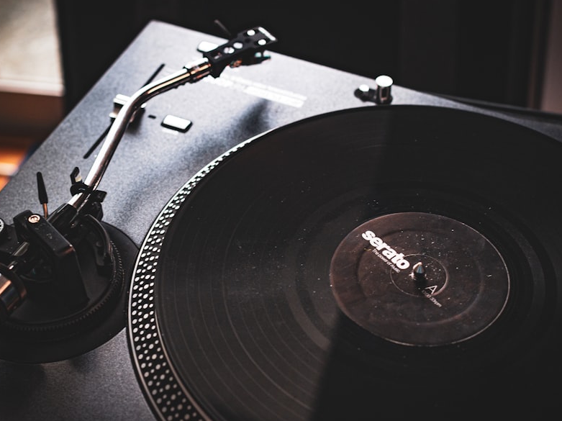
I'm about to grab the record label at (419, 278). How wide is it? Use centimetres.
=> Approximately 10.0 cm.
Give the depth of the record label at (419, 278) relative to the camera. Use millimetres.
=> Looks like 642 mm.
